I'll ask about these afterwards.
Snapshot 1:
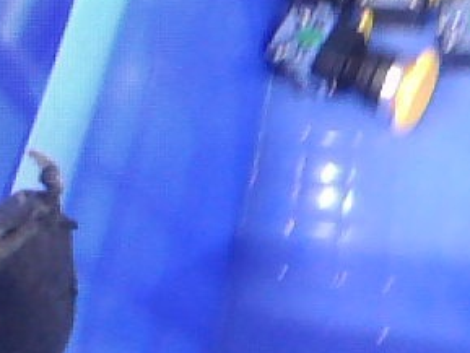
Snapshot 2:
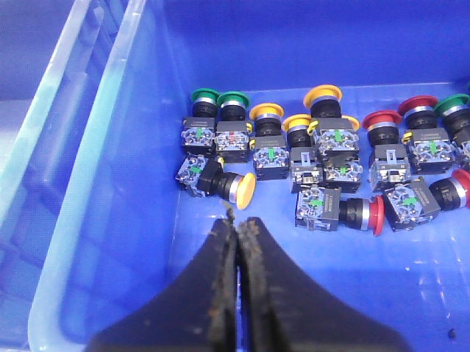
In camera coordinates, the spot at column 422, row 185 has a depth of 334 mm.
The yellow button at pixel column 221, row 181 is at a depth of 357 mm.
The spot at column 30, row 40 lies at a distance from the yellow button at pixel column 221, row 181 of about 260 mm.
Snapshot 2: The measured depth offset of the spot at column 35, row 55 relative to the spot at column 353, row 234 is 61 mm.
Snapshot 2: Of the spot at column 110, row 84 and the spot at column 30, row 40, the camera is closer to the spot at column 110, row 84.
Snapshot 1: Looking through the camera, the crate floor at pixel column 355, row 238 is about 356 mm away.
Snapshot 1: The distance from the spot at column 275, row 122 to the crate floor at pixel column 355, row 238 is 67 mm.
